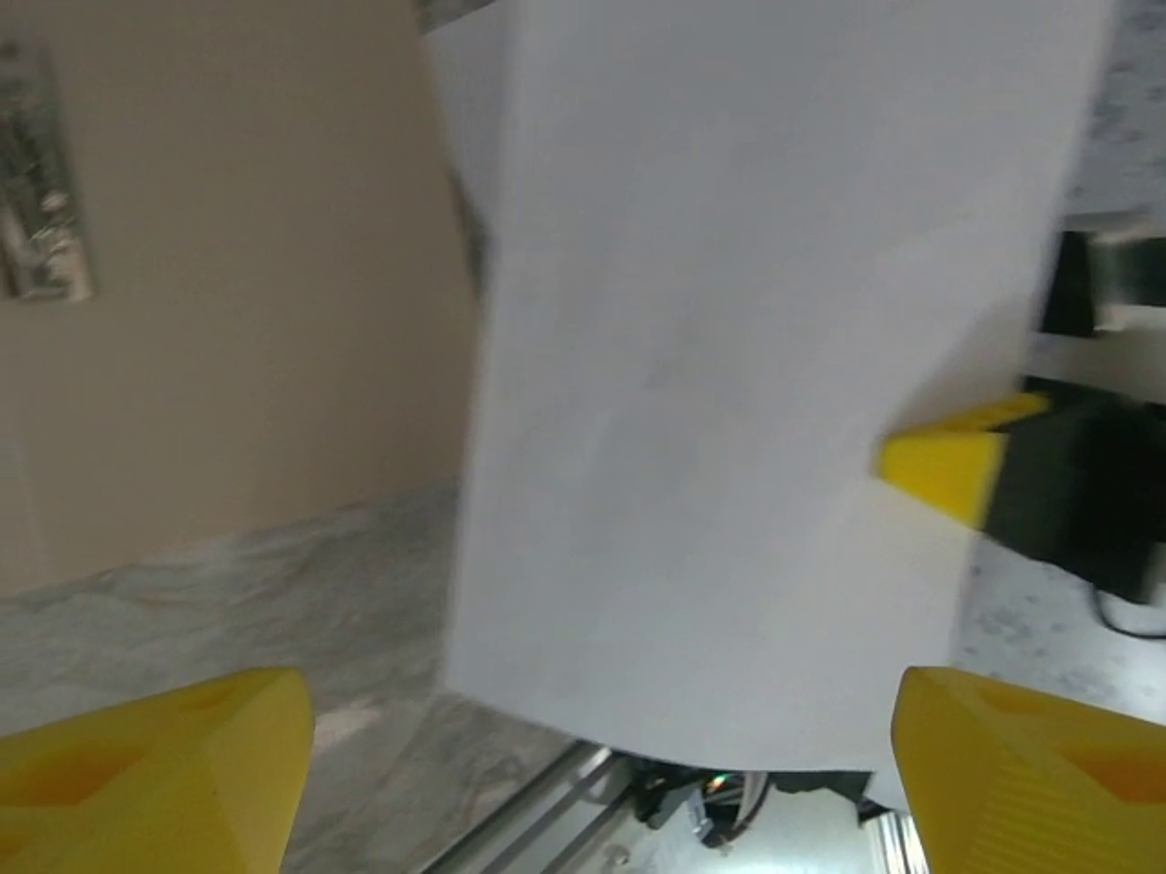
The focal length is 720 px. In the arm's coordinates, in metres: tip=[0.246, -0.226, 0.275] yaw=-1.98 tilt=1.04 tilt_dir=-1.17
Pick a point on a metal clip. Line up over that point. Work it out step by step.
Metal clip: at (42, 250)
Going straight down, the gripper lands at: (58, 639)
Error right in the picture ≈ -0.027 m
Error up in the picture ≈ 0.144 m
Picture right, in the arm's axes = (cos(yaw), sin(yaw)) = (cos(-1.98), sin(-1.98)) = (-0.398, -0.917)
Picture up, in the arm's axes = (-sin(yaw), cos(yaw)) = (0.917, -0.398)
Move = error right * picture right + error up * picture up = -0.027 * (-0.398, -0.917) + 0.144 * (0.917, -0.398) = (0.143, -0.033) m
New position = tip + move = (0.246, -0.226) + (0.143, -0.033) = (0.389, -0.259) m
Length of the move = sqrt(0.143^2 + (-0.033)^2) = 0.147 m
Lined up before the move (within 0.02 m)? 0.147 >= 0.02, so no
